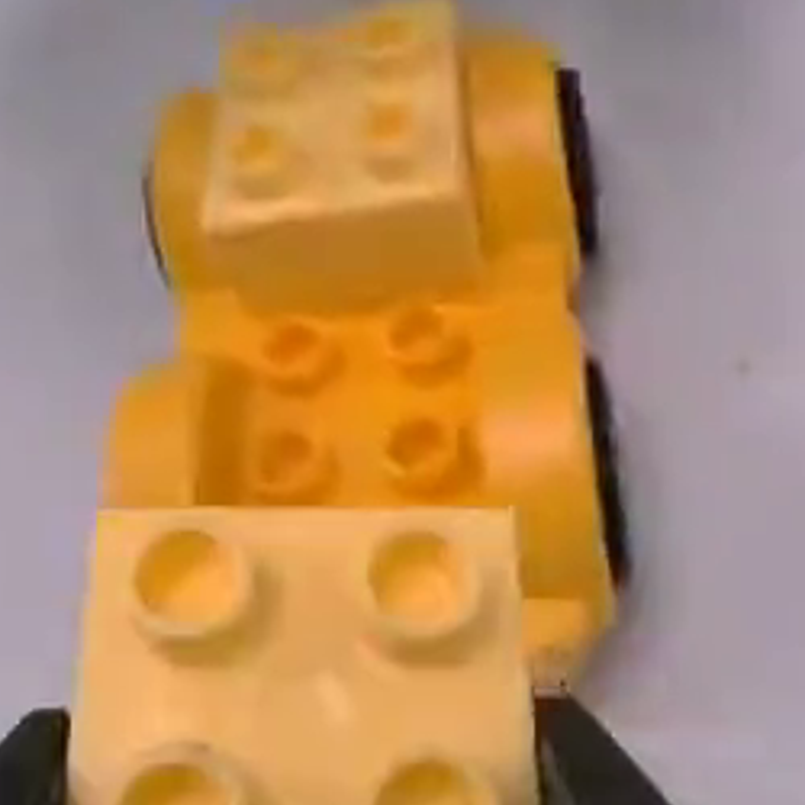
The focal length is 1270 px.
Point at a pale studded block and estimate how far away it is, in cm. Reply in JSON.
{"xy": [342, 201], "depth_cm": 15.0}
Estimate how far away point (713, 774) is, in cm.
13.9
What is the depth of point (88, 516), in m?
0.181
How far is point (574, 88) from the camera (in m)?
0.167
